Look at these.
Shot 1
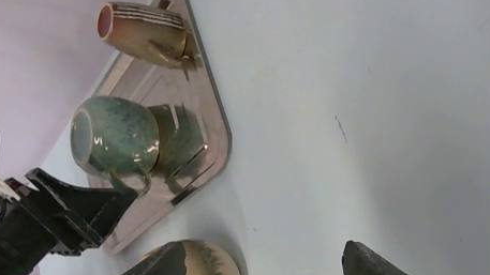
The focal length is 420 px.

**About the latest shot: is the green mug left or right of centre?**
left

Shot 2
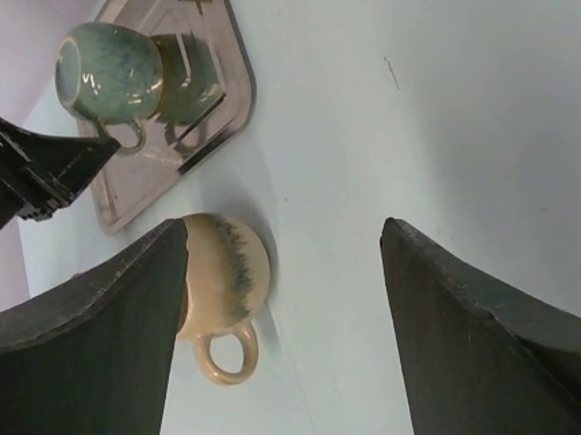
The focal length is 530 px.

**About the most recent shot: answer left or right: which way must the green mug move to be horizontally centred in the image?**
right

